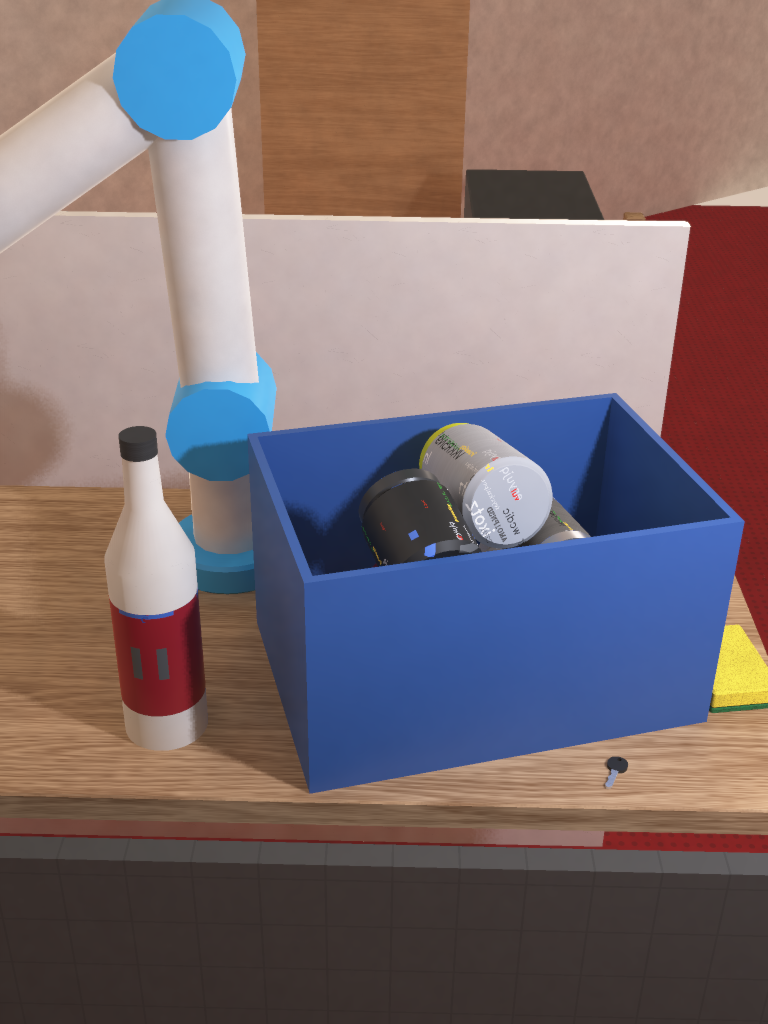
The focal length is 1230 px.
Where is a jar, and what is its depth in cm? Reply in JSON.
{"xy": [489, 483], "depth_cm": 105.3}
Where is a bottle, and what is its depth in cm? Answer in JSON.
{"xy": [154, 607], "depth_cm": 103.1}
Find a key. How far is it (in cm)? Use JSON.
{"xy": [615, 769], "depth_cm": 109.1}
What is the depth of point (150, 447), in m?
0.985
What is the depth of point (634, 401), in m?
1.795
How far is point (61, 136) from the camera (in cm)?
107.4
